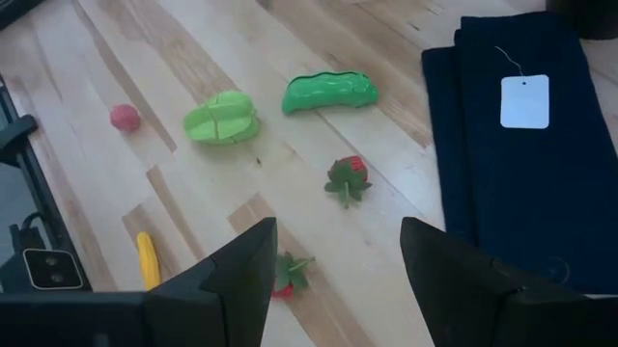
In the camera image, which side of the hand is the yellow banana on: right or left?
left
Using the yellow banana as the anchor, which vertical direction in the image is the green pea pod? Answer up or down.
up
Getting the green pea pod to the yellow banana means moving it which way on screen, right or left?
left
